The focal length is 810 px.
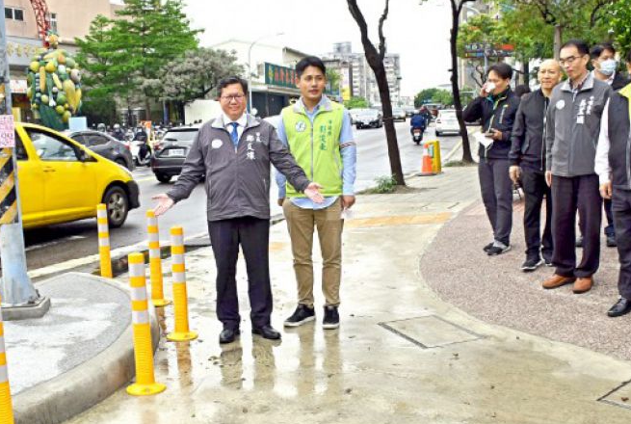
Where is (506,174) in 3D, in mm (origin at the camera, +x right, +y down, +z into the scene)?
(2061, -399, 8740)

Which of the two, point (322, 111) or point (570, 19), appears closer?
point (322, 111)

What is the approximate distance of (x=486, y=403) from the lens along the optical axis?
4610 millimetres

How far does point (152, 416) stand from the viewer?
462 cm

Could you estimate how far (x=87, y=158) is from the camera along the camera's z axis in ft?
40.8

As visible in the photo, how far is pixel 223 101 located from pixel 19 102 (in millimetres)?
40258

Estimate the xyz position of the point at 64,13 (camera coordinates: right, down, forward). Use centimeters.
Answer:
(-1535, -1207, 4957)

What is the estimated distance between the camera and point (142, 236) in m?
12.3

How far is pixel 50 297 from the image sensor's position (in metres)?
7.20

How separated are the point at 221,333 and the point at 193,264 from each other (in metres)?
3.60

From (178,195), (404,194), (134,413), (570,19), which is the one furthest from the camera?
(570,19)

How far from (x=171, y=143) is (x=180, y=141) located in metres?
0.25

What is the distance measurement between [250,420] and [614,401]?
206 centimetres

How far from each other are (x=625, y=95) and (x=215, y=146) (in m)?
3.13

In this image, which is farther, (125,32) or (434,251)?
(125,32)

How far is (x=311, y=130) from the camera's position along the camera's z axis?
6.29 metres

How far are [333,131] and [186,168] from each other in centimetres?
117

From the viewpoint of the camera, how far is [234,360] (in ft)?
18.4

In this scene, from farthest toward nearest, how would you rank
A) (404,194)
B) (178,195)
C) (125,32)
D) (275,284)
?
1. (125,32)
2. (404,194)
3. (275,284)
4. (178,195)

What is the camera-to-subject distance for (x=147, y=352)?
506 cm

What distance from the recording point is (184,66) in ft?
168

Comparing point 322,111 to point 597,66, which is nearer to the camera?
point 322,111

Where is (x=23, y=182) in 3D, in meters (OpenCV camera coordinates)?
(-4.07, -0.41, 11.25)
